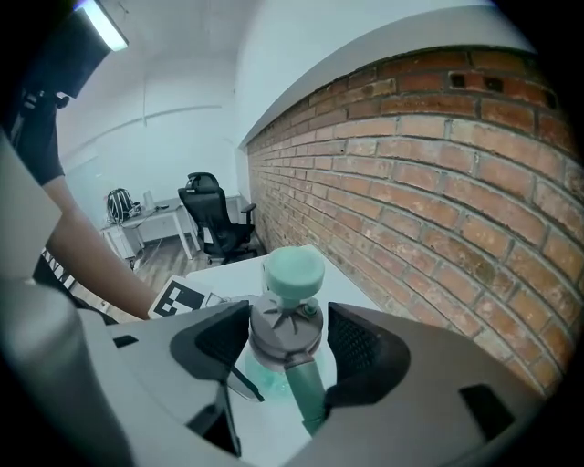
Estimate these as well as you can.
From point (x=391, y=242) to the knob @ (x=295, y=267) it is 0.376 m.
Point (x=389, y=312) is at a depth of 0.345 m.
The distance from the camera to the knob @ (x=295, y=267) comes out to 0.069 m.
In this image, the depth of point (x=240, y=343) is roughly 0.076 m.
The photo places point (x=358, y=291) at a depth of 0.443 m.
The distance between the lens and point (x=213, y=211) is 1.049 m.
